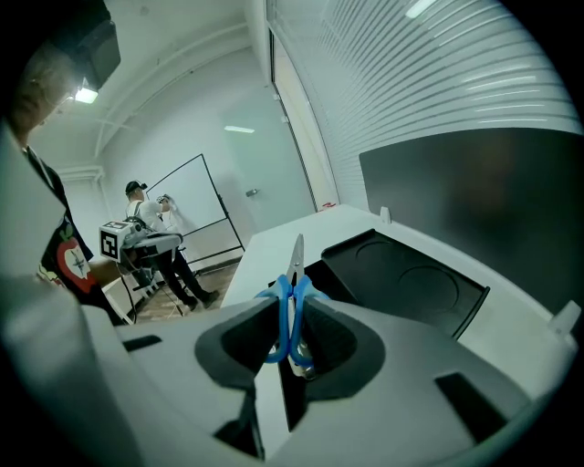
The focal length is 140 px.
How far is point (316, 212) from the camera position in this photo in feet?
6.118

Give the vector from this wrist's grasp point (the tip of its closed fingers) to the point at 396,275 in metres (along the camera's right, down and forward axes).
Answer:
(0.163, 0.011, 0.063)

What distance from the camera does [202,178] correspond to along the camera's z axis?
5.008 feet

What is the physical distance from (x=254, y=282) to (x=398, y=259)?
36.3 centimetres

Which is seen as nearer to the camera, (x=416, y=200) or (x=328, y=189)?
(x=416, y=200)

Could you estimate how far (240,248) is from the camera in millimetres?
2007

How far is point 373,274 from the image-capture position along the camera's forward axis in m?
0.190

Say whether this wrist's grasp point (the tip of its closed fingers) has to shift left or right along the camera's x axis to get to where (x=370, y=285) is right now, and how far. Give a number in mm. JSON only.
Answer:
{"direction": "right", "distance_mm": 121}

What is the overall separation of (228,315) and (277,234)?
2.064 feet

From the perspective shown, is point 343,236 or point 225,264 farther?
point 225,264

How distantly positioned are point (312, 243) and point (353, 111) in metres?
0.531

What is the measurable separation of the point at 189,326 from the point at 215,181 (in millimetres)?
2171

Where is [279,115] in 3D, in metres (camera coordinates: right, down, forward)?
(-0.143, -1.467, 1.428)

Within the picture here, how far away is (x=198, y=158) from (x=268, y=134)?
940mm

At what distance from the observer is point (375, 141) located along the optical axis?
37.5cm

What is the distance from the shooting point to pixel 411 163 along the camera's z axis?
24.9cm

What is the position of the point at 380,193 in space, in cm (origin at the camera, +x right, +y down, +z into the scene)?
(30.9, -13.2, 42.1)

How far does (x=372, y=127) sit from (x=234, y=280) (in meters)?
0.699

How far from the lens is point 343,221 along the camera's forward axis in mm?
574

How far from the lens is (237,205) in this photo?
1919mm

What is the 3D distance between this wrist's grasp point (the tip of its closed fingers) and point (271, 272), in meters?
0.316

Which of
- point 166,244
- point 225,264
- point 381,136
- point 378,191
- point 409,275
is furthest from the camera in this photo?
point 225,264

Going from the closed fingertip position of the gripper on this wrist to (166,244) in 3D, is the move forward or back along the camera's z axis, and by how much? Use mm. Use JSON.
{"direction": "forward", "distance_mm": 120}

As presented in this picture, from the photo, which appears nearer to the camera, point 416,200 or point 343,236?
point 416,200

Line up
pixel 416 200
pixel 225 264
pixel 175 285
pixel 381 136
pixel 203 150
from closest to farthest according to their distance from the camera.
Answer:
1. pixel 416 200
2. pixel 381 136
3. pixel 175 285
4. pixel 203 150
5. pixel 225 264

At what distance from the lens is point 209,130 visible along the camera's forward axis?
4.978ft

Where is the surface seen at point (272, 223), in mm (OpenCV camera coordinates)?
(-274, -114, 1995)
